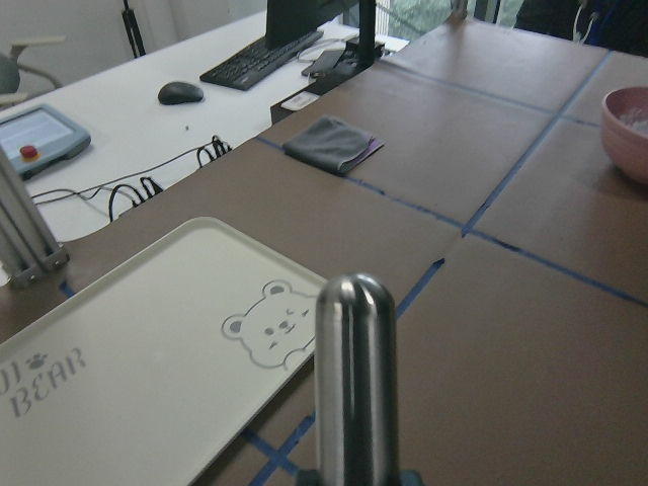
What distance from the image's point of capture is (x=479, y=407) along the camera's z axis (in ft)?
1.439

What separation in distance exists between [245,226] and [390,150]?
0.931 feet

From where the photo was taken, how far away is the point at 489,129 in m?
0.819

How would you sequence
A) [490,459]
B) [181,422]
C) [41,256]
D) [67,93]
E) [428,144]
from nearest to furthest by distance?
1. [490,459]
2. [181,422]
3. [41,256]
4. [428,144]
5. [67,93]

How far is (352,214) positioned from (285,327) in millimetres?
211

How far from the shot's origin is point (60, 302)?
0.550 meters

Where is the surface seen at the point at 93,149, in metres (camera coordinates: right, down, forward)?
(-0.474, -0.198, 0.966)

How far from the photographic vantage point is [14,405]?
17.80 inches

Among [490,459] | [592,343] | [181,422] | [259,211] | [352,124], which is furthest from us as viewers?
[352,124]

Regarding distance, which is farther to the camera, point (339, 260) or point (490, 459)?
point (339, 260)

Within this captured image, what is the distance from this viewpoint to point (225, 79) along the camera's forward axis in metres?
1.216

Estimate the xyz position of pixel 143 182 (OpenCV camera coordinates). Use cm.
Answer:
(-33.2, -11.6, 86.3)

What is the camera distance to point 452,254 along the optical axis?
594 millimetres

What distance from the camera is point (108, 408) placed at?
44.7 cm

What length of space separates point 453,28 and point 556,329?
98.4 centimetres

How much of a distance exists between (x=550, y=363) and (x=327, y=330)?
0.435 metres

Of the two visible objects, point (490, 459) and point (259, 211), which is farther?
point (259, 211)

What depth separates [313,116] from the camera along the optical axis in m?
0.873

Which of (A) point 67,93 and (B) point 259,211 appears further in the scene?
(A) point 67,93

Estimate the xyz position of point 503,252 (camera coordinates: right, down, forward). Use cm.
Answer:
(22.6, 0.9, 59.5)

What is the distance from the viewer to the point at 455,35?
46.62 inches

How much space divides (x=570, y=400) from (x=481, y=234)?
239mm

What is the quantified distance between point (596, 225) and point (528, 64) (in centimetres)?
55.9
